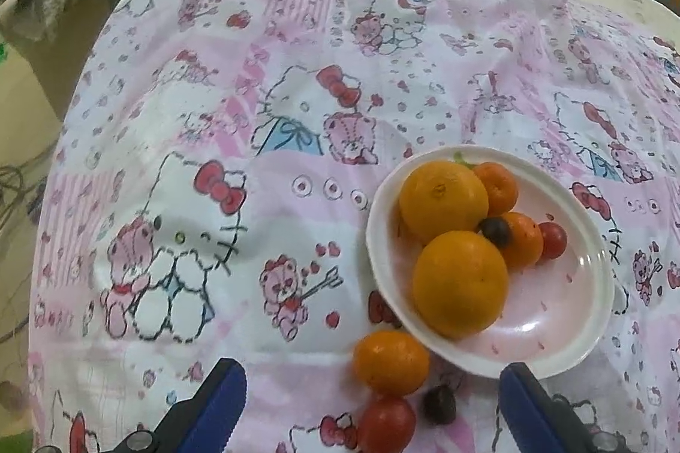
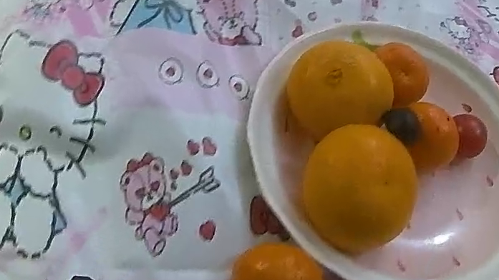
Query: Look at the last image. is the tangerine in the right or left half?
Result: right
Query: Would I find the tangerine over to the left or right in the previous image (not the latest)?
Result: right
